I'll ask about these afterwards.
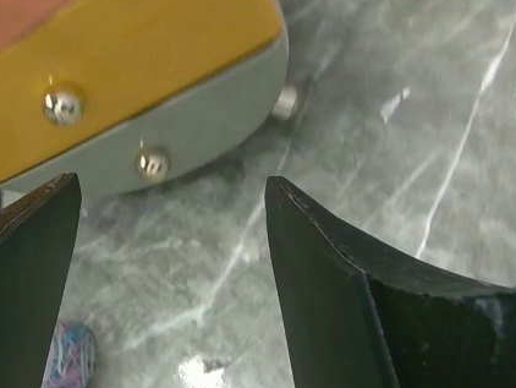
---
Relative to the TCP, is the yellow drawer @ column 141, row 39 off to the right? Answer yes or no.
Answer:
No.
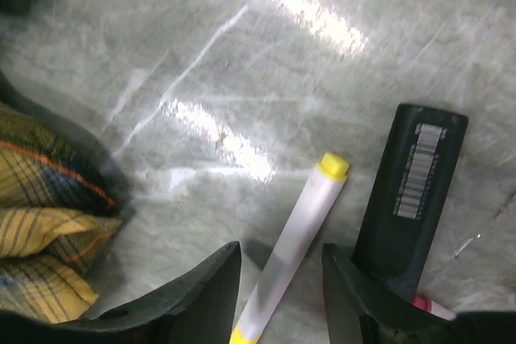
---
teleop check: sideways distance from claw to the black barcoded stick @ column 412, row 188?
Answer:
47 millimetres right.
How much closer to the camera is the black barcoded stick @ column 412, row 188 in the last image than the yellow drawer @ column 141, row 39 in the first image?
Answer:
101 millimetres.
